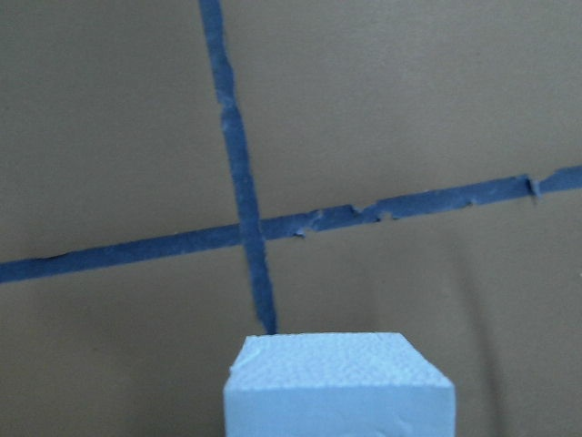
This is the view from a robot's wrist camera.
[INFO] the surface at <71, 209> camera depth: 0.197 meters
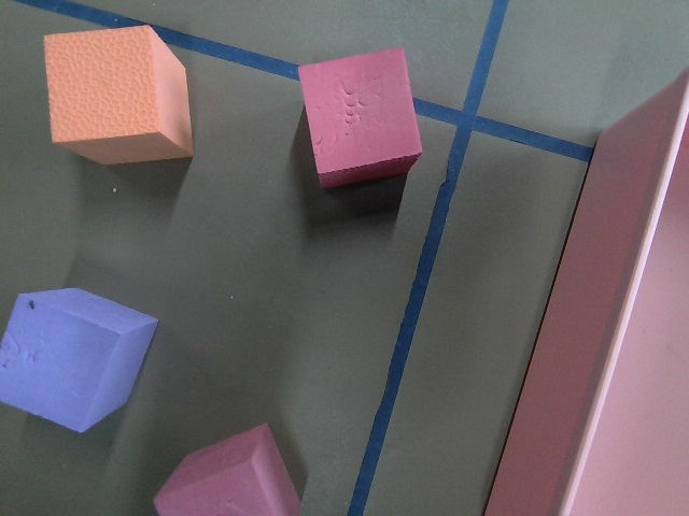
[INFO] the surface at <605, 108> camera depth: 0.336 meters
